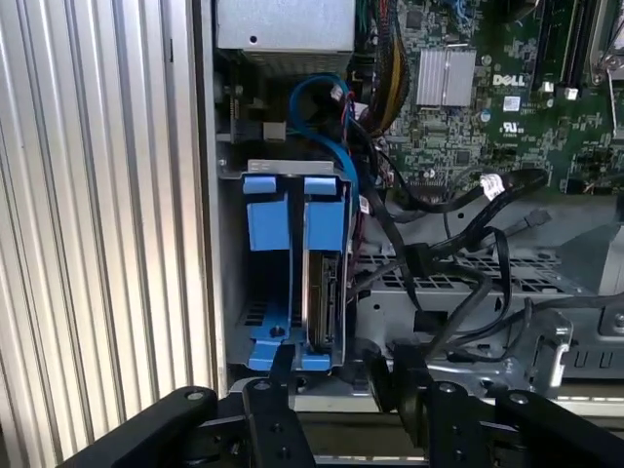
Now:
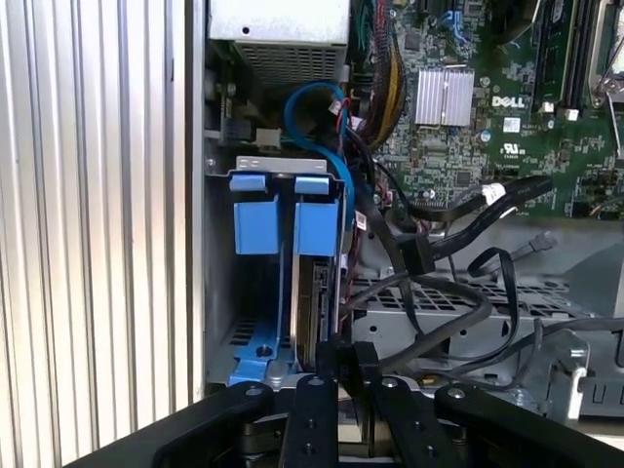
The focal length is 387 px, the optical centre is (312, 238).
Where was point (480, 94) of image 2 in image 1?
[481, 72]
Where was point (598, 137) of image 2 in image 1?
[596, 115]
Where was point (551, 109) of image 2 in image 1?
[551, 89]
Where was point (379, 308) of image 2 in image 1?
[382, 288]
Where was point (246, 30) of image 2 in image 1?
[253, 39]
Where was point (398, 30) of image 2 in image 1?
[399, 8]
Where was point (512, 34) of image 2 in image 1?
[516, 15]
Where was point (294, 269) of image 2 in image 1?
[304, 262]
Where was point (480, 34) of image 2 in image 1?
[483, 11]
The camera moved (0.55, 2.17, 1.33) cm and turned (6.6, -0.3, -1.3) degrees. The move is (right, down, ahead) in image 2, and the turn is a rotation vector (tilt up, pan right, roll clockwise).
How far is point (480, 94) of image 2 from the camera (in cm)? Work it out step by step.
Match in image 1: (481, 72)
Lens distortion: small
Without the rotation = (481, 72) rotated by (-6.6, 0.3, 1.3) degrees = (480, 126)
Parallax in y = 126 - 94 = 32 px
Pixels from centre = 126 - 238 = -112 px
Depth = (focal length * move down - pixels from centre * move ahead) / parallax = (387 * 2.17 - (-112) * 1.33) / 32 = (839.79 - (-148.96)) / 32 = 988.75 / 32 = 30.9 cm
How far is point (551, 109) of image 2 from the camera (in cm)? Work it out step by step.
Match in image 1: (551, 89)
Lens distortion: small
Without the rotation = (551, 89) rotated by (-6.6, 0.3, 1.3) degrees = (548, 143)
Parallax in y = 143 - 109 = 34 px
Pixels from centre = 143 - 238 = -95 px
Depth = (focal length * move down - pixels from centre * move ahead) / parallax = (387 * 2.17 - (-95) * 1.33) / 34 = (839.79 - (-126.35)) / 34 = 966.14 / 34 = 28.4 cm
